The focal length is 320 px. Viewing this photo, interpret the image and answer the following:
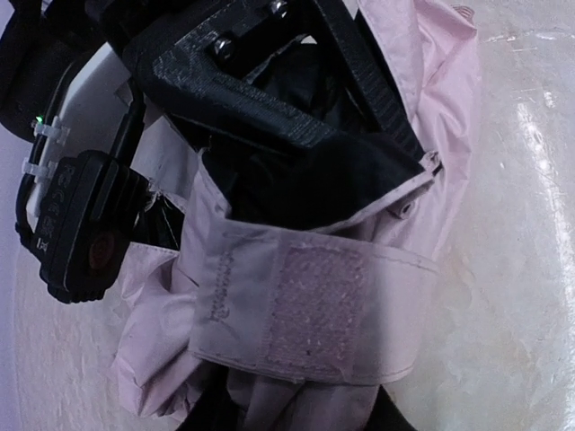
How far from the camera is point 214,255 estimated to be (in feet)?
0.217

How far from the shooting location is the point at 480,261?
101 millimetres

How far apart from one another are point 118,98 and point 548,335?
7.07 inches

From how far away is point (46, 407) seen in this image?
0.242m

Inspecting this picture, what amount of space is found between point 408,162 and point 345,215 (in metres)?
0.018

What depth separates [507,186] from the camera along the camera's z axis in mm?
101

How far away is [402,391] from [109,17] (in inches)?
6.20

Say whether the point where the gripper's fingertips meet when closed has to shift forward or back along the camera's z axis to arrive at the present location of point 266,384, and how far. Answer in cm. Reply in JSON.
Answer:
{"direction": "back", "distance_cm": 3.1}

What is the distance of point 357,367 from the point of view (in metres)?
0.062

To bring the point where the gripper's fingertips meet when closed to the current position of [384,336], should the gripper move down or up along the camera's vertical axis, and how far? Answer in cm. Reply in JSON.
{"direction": "up", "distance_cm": 2.5}

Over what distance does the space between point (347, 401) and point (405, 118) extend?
0.072 m

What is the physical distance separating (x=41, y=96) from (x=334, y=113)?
0.501 ft

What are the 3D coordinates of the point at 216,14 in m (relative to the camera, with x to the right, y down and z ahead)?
(-0.020, -0.056, 0.075)

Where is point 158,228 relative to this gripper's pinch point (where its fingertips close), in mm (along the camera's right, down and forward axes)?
(-54, -46, 28)

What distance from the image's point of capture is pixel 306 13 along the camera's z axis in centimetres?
8.2

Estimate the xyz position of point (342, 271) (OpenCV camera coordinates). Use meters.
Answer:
(0.011, 0.011, 0.062)

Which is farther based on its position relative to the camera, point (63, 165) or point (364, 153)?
point (63, 165)

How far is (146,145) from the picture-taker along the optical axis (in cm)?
22.3

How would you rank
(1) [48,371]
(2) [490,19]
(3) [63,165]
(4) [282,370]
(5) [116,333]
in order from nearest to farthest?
(4) [282,370] → (3) [63,165] → (2) [490,19] → (5) [116,333] → (1) [48,371]

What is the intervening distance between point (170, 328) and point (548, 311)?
0.403 feet

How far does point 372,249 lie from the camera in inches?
2.47

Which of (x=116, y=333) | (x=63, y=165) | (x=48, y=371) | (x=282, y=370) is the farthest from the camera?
(x=48, y=371)

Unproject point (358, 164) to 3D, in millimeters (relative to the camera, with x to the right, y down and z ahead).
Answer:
(15, -11, 66)

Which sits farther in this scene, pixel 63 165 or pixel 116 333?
pixel 116 333

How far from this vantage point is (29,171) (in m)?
0.085

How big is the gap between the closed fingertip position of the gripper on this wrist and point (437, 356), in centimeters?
5.3

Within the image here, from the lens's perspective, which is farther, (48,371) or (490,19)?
(48,371)
